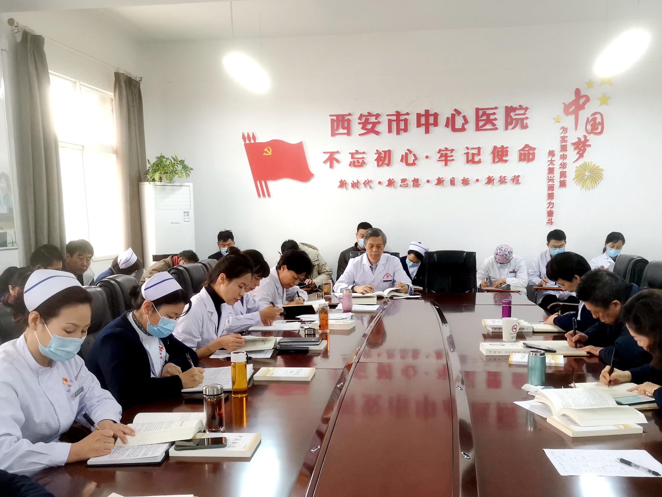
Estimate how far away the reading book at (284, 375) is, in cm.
311.9
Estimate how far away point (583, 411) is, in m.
2.33
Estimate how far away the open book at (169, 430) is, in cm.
230.7
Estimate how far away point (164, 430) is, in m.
2.28
